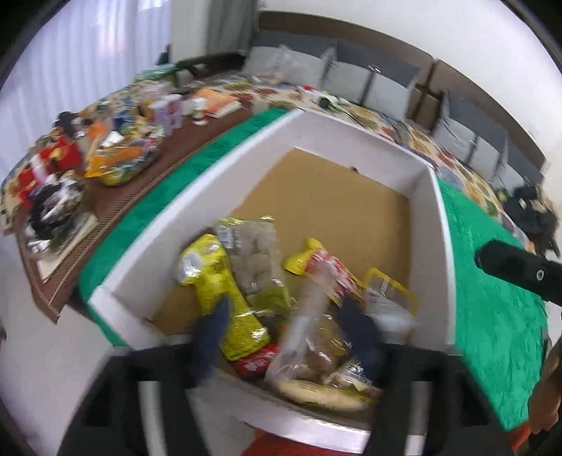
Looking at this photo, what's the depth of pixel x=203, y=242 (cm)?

21.6 cm

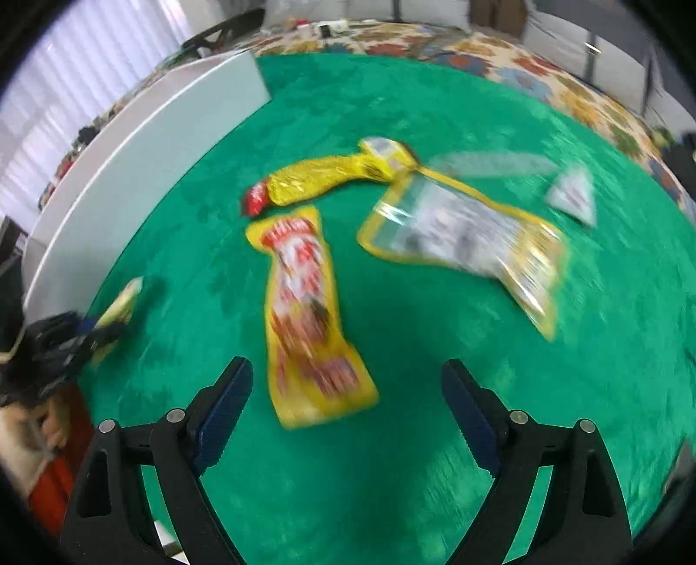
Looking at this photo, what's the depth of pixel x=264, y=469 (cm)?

14.4 cm

